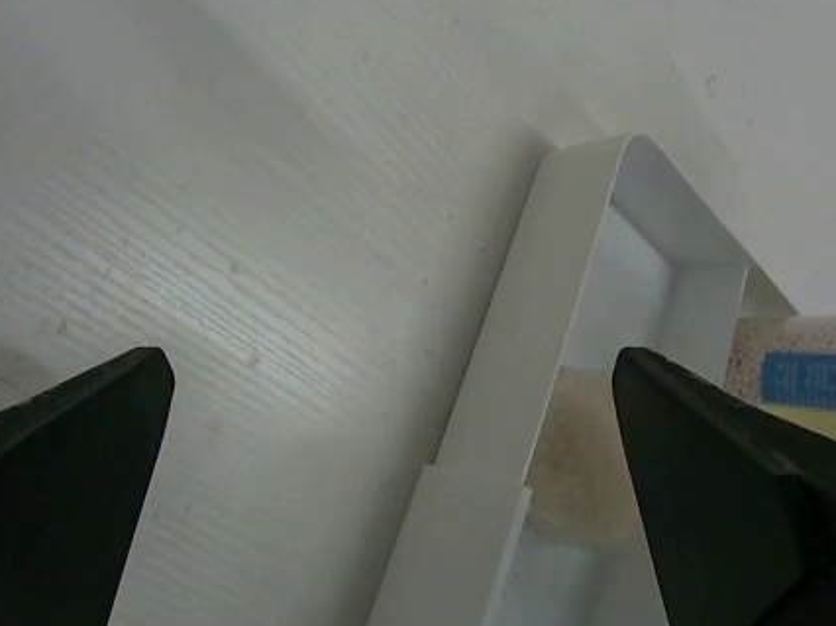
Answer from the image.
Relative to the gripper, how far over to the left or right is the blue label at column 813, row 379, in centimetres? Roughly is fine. Close to 16cm right.
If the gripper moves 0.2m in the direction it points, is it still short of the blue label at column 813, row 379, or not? No
